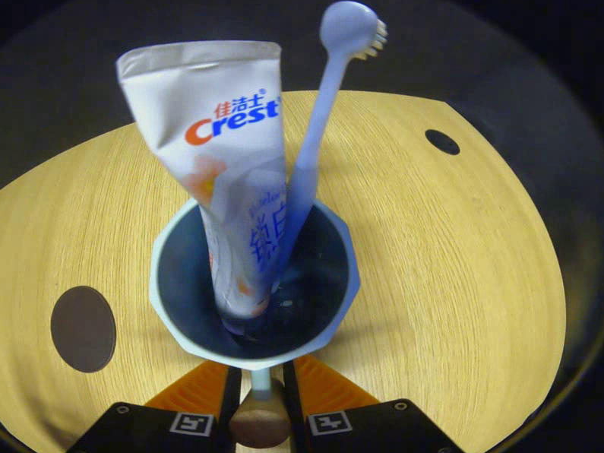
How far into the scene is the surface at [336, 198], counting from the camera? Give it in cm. 20.7
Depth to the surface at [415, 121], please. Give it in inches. 11.4
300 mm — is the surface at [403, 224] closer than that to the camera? Yes
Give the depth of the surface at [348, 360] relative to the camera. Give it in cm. 14.6
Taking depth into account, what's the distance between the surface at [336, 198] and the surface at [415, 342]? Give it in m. 0.148
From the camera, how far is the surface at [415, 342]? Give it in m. 0.155
